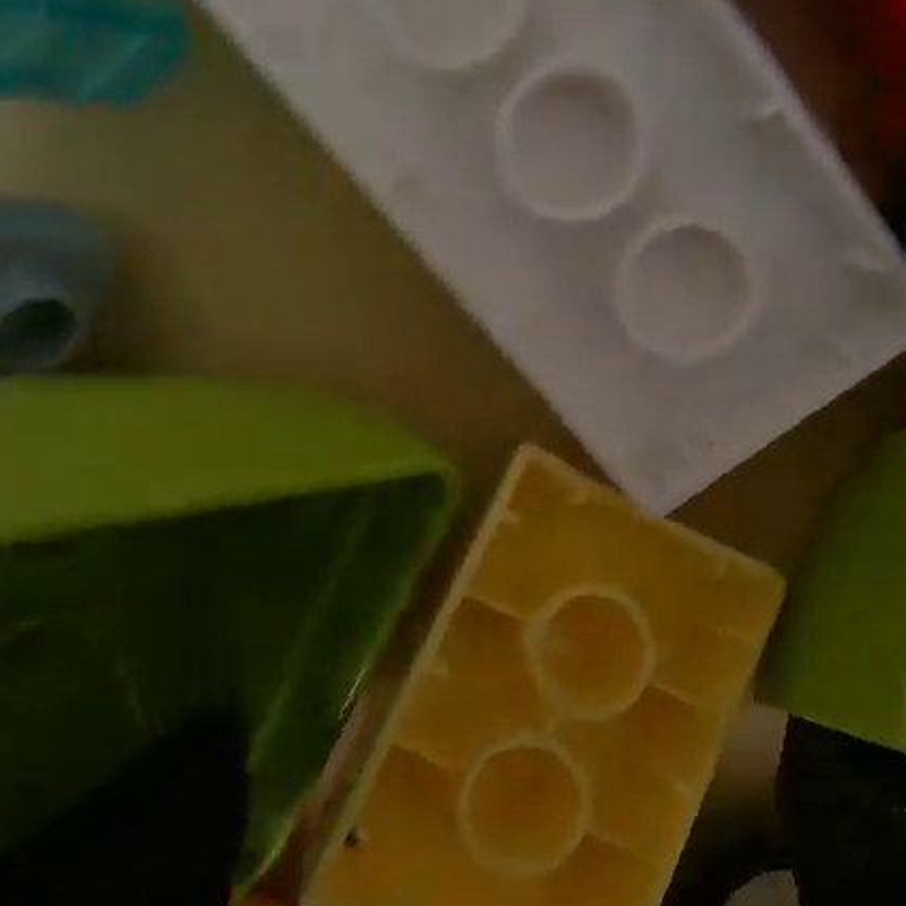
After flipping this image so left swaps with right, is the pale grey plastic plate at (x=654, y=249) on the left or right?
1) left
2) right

1) left

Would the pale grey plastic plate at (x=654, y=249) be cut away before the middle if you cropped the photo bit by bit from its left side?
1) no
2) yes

1) no

